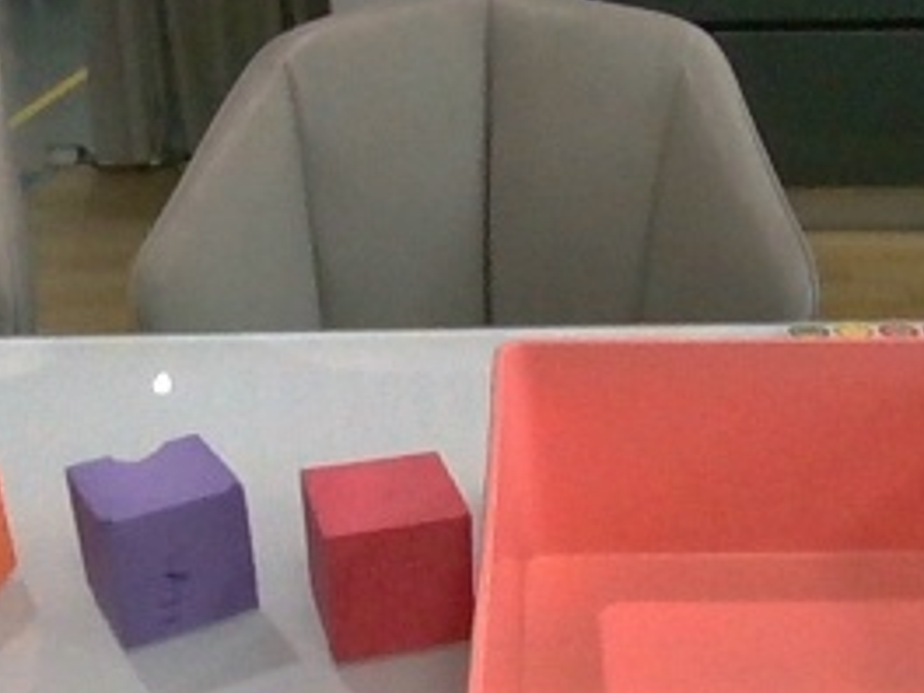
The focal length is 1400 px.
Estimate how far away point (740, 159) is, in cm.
98.7
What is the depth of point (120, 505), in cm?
55.9
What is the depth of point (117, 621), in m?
0.580
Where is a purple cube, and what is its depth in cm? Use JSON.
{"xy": [166, 544], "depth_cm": 56.5}
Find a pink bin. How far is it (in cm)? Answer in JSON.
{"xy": [834, 600], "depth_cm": 59.9}
